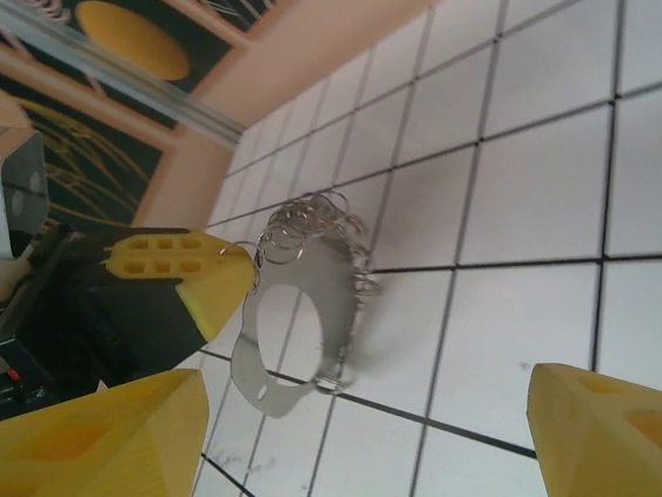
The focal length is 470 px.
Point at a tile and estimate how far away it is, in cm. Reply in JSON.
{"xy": [523, 317], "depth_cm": 26.2}
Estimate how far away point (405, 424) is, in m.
0.296
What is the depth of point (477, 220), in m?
0.319
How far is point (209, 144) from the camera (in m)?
0.914
